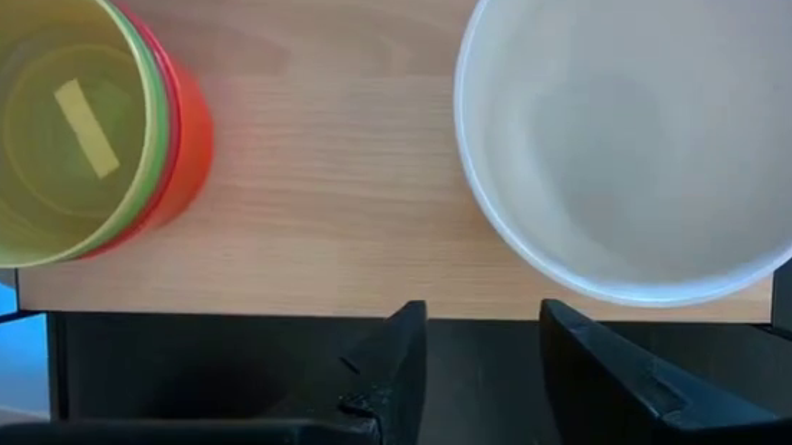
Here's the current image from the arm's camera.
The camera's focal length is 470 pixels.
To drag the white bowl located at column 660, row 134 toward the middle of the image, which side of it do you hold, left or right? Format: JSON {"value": "left"}
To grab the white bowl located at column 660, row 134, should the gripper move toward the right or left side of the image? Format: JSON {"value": "right"}
